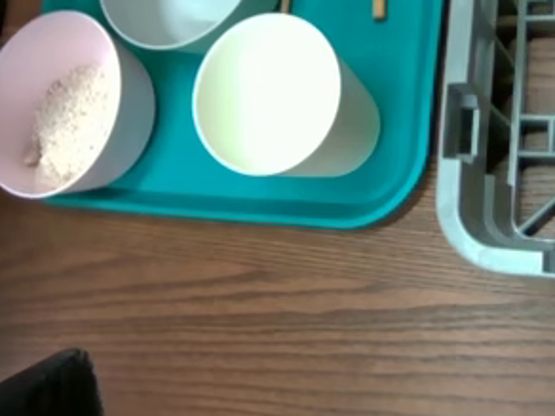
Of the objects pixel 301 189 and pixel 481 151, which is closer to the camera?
pixel 481 151

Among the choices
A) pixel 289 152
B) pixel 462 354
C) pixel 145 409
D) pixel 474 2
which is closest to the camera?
pixel 474 2

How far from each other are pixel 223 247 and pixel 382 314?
4.40 inches

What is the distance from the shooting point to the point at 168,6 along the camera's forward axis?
16.75 inches

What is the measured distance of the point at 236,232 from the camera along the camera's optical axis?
15.46 inches

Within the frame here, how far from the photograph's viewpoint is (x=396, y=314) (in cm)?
33.5

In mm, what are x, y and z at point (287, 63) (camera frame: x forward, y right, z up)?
(283, 5, 66)

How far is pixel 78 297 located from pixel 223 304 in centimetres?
11.5

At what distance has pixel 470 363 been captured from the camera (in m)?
0.312

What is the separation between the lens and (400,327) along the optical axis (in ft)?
1.095

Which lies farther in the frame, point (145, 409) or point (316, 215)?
point (145, 409)

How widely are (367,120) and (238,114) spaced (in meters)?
0.069

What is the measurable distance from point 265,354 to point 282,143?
0.483 feet

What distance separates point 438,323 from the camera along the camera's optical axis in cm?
32.3

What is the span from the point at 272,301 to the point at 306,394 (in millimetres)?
56

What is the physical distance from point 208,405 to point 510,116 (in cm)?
24.4

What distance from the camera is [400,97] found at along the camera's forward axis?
1.120ft

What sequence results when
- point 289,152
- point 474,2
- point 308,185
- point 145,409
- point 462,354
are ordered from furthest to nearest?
point 145,409, point 308,185, point 462,354, point 289,152, point 474,2

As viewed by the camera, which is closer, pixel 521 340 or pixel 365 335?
pixel 521 340

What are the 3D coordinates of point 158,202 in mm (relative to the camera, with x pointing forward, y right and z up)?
(406, -72, 4)

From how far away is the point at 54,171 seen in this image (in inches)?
17.30

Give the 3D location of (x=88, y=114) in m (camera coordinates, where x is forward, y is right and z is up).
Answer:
(0.438, -0.124, 0.063)

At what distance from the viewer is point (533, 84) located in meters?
0.306
